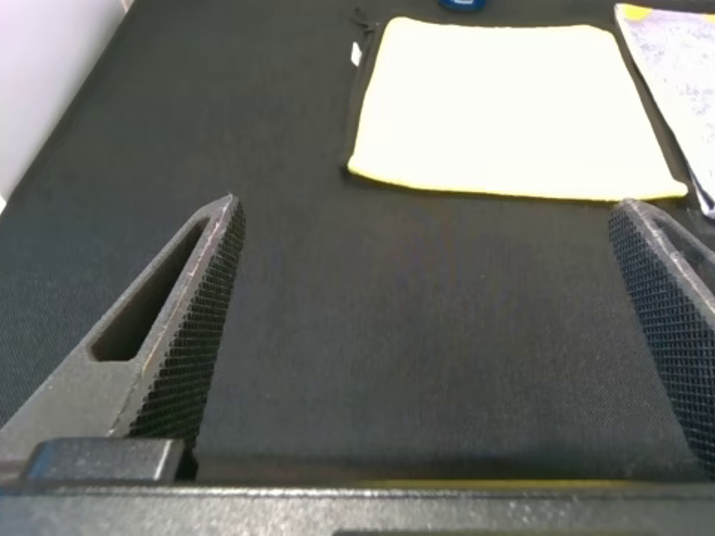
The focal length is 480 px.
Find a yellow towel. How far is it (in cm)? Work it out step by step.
Location: (510, 103)
Opposite edges: (363, 103), (646, 115)
Span in pixels = sqrt((646 - 363)**2 + (115 - 103)**2) = 283 px
Physical span ~ 29.6 cm
Distance = focal length * physical span / span in pixels = 480 * 29.6 / 283 = 50.2 cm
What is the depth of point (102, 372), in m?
0.075
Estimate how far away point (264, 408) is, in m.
0.303
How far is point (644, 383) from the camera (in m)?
0.320
